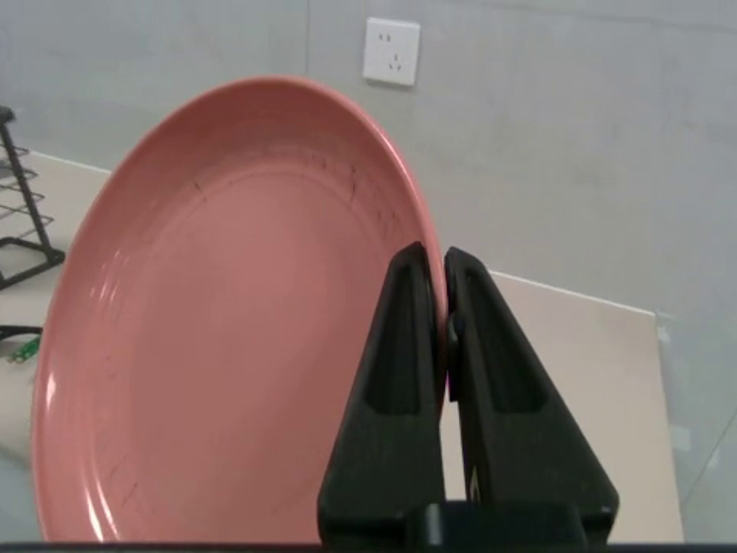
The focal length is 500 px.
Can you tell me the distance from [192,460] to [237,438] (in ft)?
0.065

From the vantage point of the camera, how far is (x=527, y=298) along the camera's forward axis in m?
0.749

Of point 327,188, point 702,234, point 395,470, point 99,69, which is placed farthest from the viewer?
point 99,69

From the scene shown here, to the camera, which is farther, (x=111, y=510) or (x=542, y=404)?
(x=111, y=510)

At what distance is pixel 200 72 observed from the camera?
2.956 feet

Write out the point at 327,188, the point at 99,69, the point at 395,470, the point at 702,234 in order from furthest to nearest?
the point at 99,69 → the point at 702,234 → the point at 327,188 → the point at 395,470

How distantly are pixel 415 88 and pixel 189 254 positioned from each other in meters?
0.625

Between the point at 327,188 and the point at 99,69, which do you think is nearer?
the point at 327,188

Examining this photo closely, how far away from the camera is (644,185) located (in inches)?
25.73

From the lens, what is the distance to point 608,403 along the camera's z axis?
0.548 meters

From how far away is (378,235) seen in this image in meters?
0.135

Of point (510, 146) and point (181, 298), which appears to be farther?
point (510, 146)

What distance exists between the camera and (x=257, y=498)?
15.1cm

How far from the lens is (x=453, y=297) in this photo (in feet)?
0.337

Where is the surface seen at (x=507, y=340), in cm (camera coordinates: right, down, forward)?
(2.5, 1.2, 8.9)

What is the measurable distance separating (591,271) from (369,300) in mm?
703

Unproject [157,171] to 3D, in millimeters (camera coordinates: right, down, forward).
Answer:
(-71, -35, 173)

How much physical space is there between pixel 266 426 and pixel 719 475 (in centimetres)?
95.8

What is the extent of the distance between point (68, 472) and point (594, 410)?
506 mm

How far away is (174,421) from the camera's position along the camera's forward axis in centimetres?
17.4

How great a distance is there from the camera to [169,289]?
18.2cm

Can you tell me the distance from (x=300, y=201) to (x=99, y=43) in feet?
3.396

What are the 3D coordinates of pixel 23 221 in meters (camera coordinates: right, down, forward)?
(-0.584, -0.093, 0.885)
